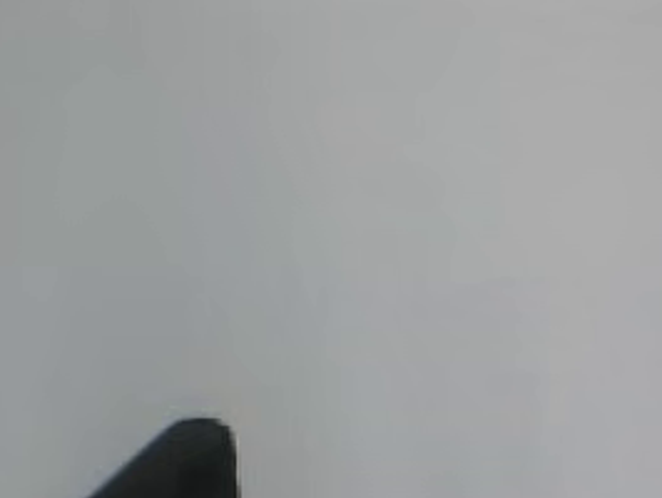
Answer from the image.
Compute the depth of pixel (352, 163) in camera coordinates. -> ~45.2 centimeters
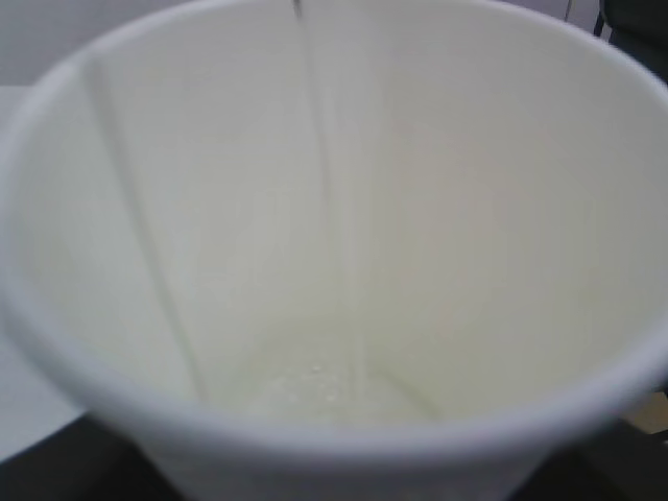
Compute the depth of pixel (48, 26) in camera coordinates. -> ~57.4 centimeters
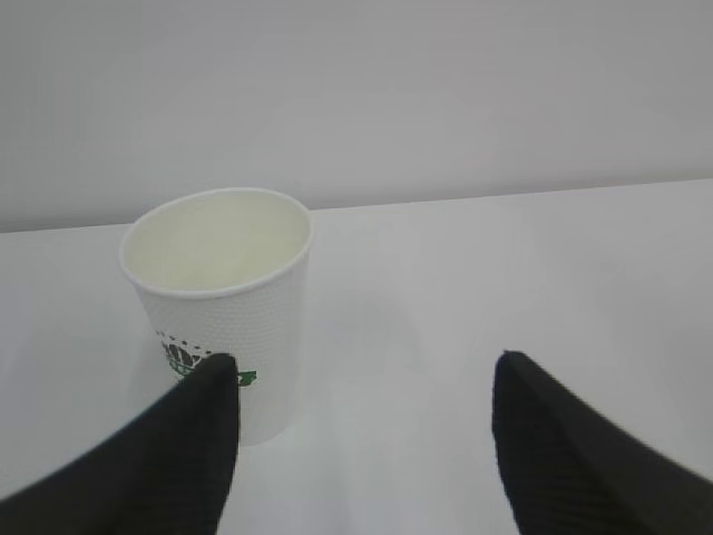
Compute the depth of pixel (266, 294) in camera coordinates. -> ~23.0 centimeters
